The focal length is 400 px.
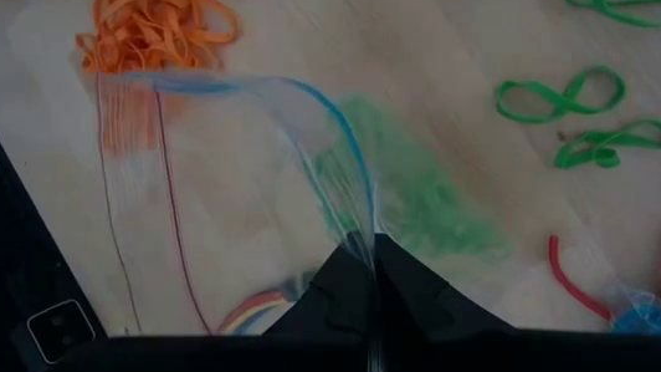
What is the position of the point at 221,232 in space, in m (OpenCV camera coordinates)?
(-0.083, 0.035, 0.309)

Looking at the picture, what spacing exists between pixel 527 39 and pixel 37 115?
0.39m

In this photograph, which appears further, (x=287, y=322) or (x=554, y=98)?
(x=554, y=98)

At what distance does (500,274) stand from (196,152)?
8.98 inches

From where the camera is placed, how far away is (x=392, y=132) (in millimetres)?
259

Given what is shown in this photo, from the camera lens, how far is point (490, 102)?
23.9cm

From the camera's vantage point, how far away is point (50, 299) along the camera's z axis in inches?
13.44

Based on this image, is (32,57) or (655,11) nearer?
(655,11)

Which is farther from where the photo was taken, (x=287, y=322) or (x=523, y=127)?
(x=523, y=127)

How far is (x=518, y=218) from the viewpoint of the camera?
24.3 cm

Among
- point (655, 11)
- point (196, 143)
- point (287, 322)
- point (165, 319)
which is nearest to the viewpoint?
point (287, 322)

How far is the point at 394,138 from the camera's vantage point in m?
0.26

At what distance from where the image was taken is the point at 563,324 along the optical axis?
24.4cm

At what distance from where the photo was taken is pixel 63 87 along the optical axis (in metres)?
0.34

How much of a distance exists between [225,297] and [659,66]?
0.31 m

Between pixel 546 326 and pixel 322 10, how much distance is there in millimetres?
242

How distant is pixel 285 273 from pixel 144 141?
0.505ft

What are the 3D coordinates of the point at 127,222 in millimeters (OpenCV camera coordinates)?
(-171, 30, 337)

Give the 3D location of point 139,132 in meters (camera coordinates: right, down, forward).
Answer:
(-0.153, -0.043, 0.319)

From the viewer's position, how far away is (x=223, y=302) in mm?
317

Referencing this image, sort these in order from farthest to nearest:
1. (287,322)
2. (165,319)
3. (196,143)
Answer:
(165,319) > (196,143) > (287,322)

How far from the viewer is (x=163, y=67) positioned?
0.30 metres

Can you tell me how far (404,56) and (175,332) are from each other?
281 millimetres
